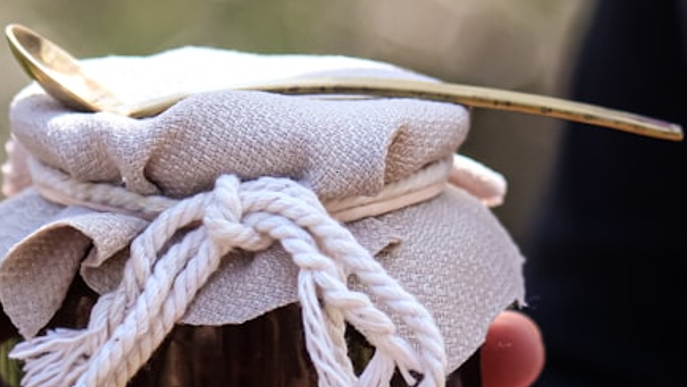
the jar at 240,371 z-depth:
0.39 metres
